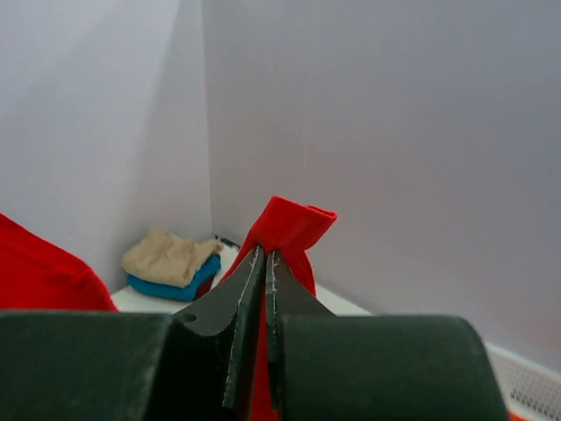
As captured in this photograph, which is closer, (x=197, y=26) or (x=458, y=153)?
(x=458, y=153)

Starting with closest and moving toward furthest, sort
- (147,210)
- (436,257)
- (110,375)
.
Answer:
(110,375) → (436,257) → (147,210)

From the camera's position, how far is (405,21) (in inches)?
27.22

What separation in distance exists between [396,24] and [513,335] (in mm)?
730

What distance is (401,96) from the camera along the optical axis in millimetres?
748

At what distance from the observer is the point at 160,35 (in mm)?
908

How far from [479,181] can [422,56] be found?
282 millimetres

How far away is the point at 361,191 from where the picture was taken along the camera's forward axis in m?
0.893

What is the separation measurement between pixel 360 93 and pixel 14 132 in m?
0.764

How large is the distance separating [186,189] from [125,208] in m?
0.223

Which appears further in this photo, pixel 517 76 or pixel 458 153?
pixel 458 153

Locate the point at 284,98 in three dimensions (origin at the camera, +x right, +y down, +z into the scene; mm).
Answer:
(10, -321, 941)

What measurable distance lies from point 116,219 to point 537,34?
41.13 inches

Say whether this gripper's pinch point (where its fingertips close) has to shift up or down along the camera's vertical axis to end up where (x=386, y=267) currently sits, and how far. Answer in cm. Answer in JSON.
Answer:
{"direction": "down", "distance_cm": 12.4}

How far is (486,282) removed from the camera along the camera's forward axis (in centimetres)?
77.0

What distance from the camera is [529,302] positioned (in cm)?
72.6

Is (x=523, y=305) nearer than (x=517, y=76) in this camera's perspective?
No

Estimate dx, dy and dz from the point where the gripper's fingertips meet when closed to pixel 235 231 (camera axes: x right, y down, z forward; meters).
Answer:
(-0.163, 0.044, 1.132)

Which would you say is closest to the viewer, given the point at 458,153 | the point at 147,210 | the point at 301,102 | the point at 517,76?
the point at 517,76

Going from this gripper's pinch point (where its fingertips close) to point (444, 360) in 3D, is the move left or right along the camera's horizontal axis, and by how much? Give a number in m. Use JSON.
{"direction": "right", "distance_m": 0.022}

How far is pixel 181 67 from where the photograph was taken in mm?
996

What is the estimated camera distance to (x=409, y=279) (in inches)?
35.11

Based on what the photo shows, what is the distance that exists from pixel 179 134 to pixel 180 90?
0.428 ft

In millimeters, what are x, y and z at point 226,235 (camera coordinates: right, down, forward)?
(-208, 76, 1322)

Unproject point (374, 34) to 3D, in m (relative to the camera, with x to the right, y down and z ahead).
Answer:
(0.203, -0.392, 0.737)

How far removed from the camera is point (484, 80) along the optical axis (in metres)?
0.643

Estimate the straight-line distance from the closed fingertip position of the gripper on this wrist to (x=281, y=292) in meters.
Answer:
0.057
